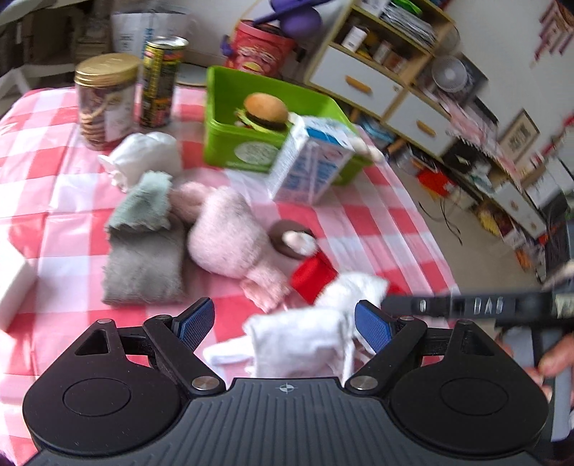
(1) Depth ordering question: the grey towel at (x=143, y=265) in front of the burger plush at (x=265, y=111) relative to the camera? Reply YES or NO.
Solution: YES
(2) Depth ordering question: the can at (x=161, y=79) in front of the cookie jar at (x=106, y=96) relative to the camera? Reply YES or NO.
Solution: NO
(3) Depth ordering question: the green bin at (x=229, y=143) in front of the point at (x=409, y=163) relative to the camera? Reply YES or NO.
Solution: YES
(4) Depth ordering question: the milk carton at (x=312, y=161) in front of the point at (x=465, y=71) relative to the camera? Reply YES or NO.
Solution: YES
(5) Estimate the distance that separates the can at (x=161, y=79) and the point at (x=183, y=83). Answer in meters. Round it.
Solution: Approx. 0.89 m
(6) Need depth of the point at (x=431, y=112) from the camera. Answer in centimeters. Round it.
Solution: Approx. 98 cm
